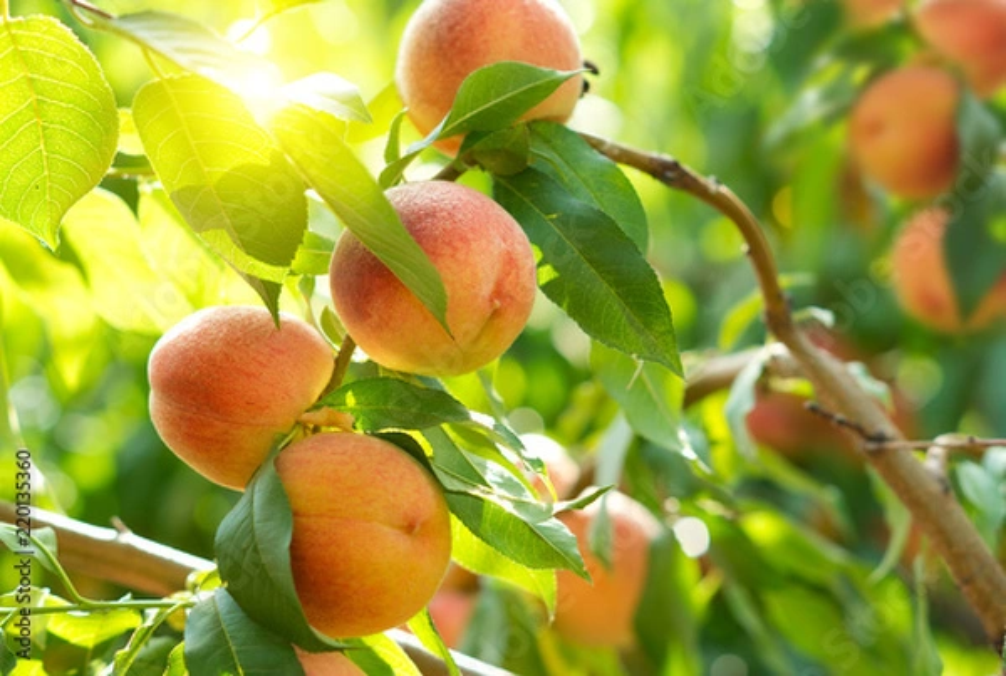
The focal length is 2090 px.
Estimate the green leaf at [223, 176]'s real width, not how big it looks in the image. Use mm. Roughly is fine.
37mm
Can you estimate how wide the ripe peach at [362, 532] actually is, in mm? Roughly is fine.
68mm
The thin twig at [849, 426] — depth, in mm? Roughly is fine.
937mm
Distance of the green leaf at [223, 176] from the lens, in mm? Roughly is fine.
692mm
